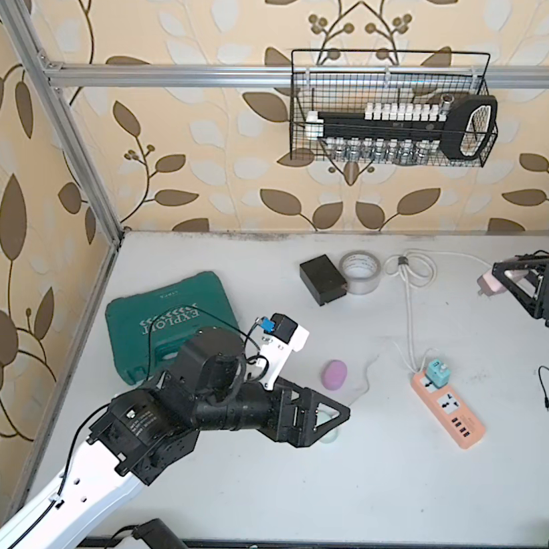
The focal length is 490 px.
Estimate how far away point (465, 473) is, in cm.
88.5
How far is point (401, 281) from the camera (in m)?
1.098
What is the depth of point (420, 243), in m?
1.217
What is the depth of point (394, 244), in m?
1.225
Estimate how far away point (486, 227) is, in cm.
125.8
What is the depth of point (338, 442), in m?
0.897
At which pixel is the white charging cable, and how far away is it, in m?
(392, 356), 0.998 m
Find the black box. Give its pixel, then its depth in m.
(327, 283), 1.079 m
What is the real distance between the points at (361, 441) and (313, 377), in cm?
15.3
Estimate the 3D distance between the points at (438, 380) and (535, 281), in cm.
37.4
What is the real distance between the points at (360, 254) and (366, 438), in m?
0.424
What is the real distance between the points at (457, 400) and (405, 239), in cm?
44.9
